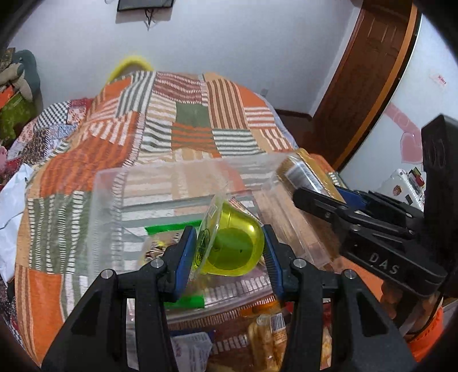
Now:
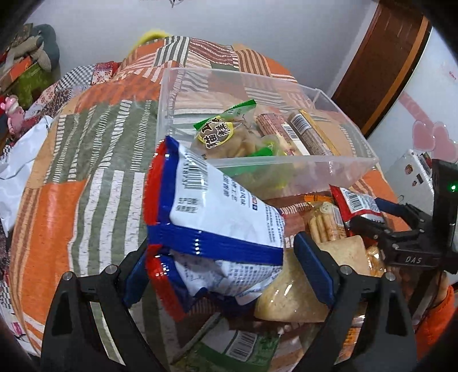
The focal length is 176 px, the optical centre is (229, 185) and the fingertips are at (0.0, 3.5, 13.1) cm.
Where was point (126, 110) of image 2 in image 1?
[79, 203]
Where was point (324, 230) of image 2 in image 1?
[258, 337]
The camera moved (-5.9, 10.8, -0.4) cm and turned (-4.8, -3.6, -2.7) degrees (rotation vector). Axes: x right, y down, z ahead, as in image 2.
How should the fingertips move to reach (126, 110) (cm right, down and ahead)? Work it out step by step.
In image 1: (79, 203)
Lens distortion: too large to triangulate
Depth ~ 20.4 cm
Right of the camera ~ -14.7 cm
Down from the camera ~ -10.7 cm
From the fingertips = (right, down, depth) - fingertips = (-14.7, -10.7, 20.4) - (0.0, 3.5, 13.1) = (-14.7, -14.2, 7.3) cm
Between the fingers? no
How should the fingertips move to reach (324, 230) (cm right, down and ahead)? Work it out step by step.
In image 1: (258, 337)
Lens distortion: too large to triangulate
Depth ~ 14.6 cm
Right of the camera ~ 9.0 cm
Down from the camera ~ 4.3 cm
From the fingertips = (right, down, depth) - fingertips = (9.0, 4.3, 14.6) - (0.0, 3.5, 13.1) = (9.0, 0.8, 1.5) cm
Between the fingers? no
